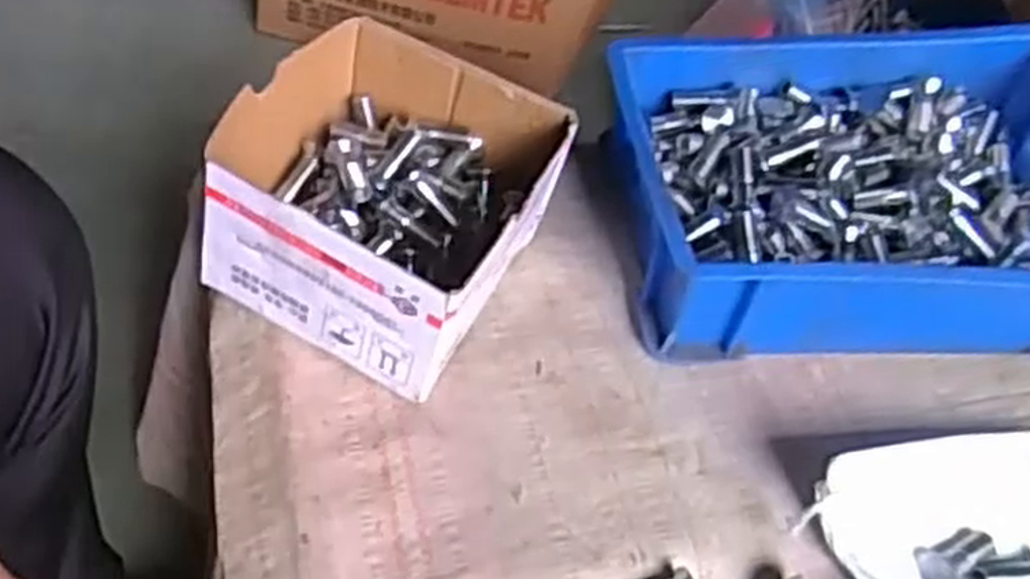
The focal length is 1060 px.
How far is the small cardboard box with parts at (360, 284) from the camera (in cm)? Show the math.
Edges: (446, 53), (289, 333)
Physical size ≈ 15.8 cm
Apparent size = √((446 - 289)² + (333 - 53)²) = 321 px
Depth = focal length × physical size / apparent size = 1060 × 15.8 / 321 = 52.2 cm
